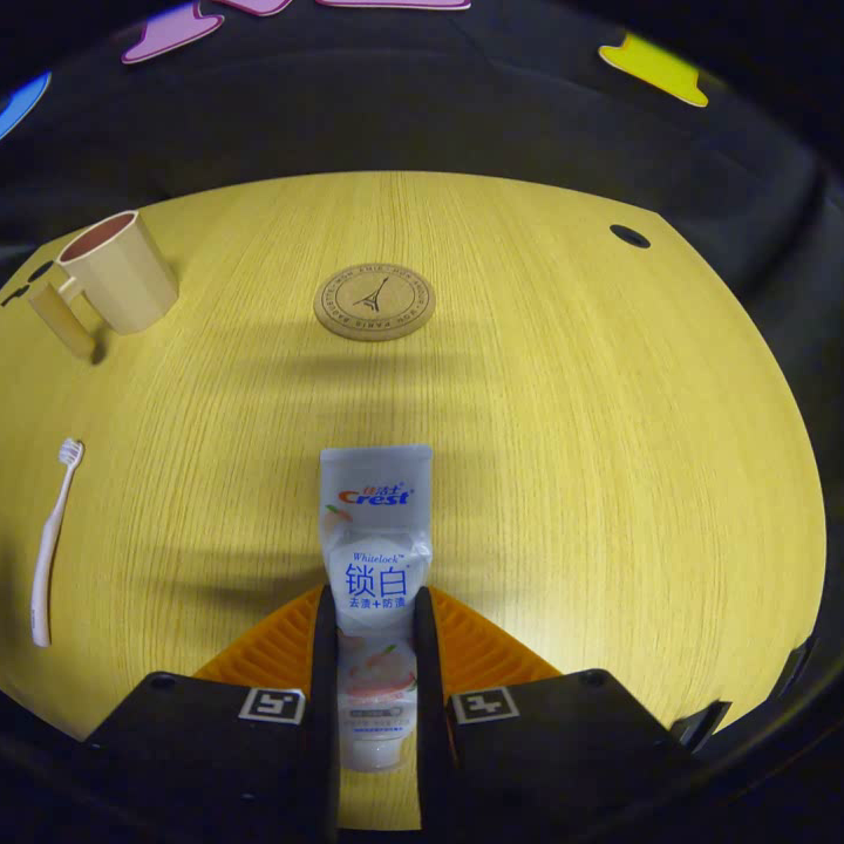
1. Planning a pinch grasp on the round coaster: how wide is it in millimeters?
Something like 88 millimetres.
2. Measure the straight-line distance from the toothbrush at x=72, y=449 to the round coaster at x=374, y=300. (Unit: millimeters)
Looks like 257 millimetres.
3. Which is farther out, the toothpaste or the cup?
the cup
